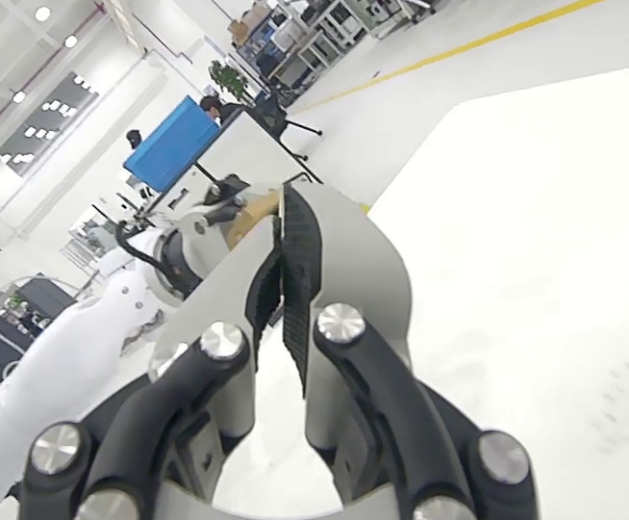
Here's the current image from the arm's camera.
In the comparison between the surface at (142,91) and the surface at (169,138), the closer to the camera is the surface at (169,138).
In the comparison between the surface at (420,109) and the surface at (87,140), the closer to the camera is the surface at (420,109).
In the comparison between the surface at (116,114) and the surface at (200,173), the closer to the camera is the surface at (200,173).
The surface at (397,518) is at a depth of 0.2 feet.
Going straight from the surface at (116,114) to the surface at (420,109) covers 15.3 feet.
